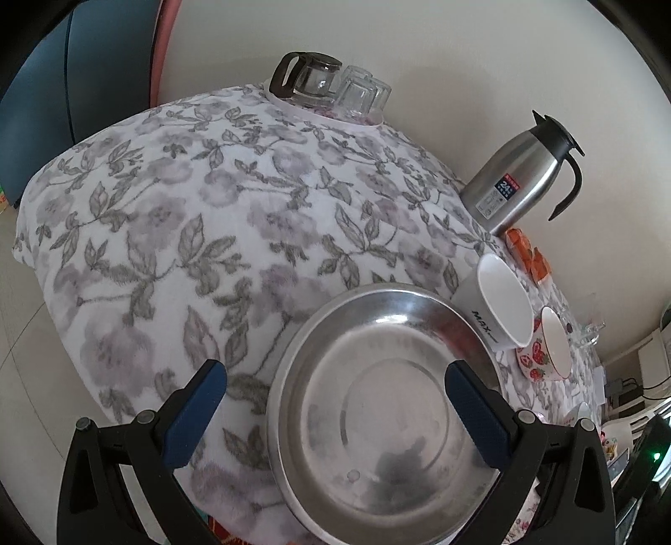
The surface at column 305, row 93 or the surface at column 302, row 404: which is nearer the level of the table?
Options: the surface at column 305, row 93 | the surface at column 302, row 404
the surface at column 302, row 404
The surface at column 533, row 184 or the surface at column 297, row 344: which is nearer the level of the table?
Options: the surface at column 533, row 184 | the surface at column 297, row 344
the surface at column 297, row 344
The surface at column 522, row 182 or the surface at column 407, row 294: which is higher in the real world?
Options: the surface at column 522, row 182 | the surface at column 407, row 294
the surface at column 522, row 182
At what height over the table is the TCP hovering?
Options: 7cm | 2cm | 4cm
7cm
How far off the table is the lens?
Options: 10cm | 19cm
19cm
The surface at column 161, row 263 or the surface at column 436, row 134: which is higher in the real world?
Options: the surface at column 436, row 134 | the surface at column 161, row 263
the surface at column 436, row 134
